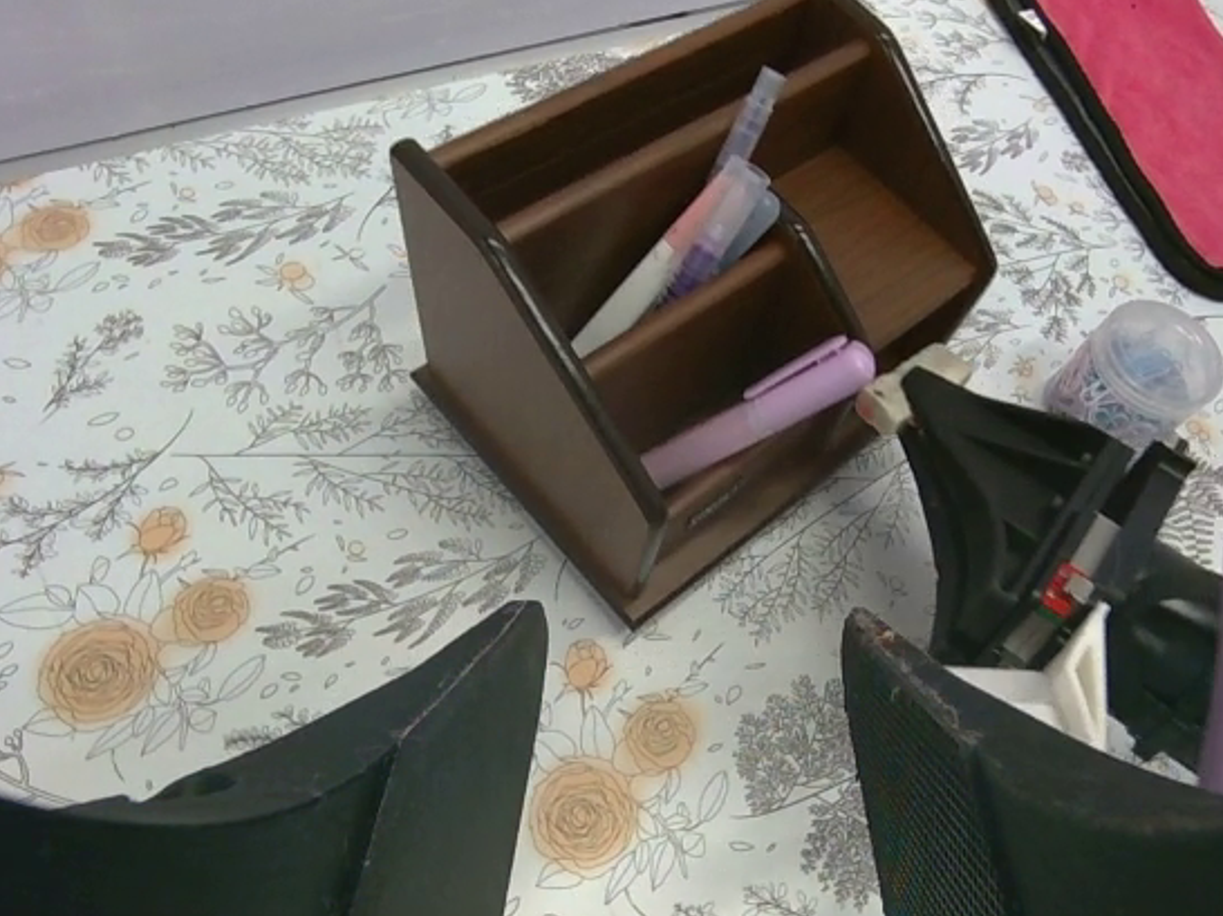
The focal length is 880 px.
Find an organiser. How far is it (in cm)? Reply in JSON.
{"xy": [529, 213], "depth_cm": 27.2}
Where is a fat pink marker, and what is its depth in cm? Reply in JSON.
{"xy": [834, 370], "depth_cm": 30.4}
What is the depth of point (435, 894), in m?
0.093
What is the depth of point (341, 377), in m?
0.380
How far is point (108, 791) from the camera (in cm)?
29.8
